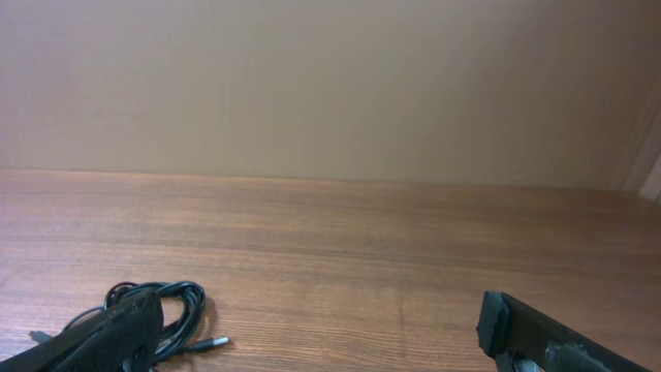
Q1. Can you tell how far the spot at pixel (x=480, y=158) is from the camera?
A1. 60.5 cm

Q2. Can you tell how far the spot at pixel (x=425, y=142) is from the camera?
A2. 59.8 cm

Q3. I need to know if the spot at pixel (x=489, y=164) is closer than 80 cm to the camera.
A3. yes

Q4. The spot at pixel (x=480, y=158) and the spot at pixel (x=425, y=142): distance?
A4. 10.8 cm

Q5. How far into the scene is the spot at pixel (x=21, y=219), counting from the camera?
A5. 49.4 cm

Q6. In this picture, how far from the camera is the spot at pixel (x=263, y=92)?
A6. 57.8 cm

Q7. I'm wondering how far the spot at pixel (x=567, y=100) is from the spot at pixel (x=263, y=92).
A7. 51.1 cm

